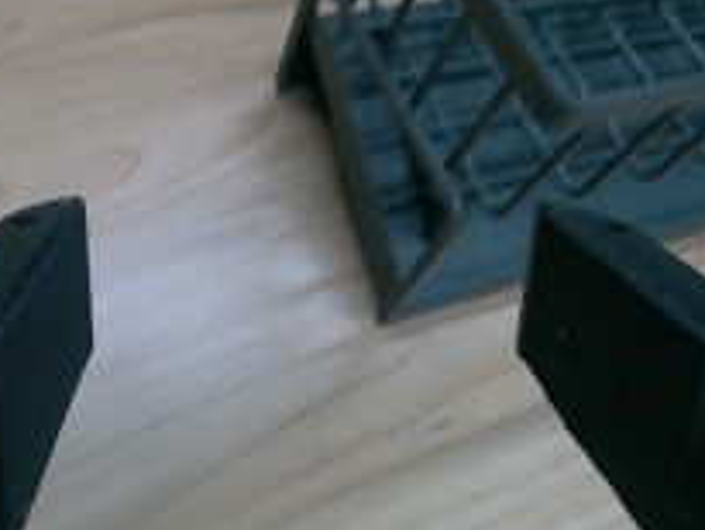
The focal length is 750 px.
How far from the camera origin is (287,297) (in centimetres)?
22.9

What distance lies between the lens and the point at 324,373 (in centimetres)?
22.3

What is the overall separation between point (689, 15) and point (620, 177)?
82mm

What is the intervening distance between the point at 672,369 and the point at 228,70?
8.35 inches

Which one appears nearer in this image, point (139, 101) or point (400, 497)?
point (400, 497)

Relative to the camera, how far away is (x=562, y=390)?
0.10 meters

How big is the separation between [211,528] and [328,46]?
146 millimetres

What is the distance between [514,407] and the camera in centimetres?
23.7

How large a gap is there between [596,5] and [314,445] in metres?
0.18

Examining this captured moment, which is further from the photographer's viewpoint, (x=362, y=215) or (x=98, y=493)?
(x=362, y=215)

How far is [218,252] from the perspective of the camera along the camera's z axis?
22.7cm

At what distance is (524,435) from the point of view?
234mm

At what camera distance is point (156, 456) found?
196 millimetres

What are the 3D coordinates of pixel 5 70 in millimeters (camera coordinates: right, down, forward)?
(-115, -64, 230)

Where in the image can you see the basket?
(624, 70)

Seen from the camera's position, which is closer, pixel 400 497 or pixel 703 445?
pixel 703 445

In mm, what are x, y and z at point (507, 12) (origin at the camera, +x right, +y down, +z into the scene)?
(32, -53, 159)

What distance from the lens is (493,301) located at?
0.25 m
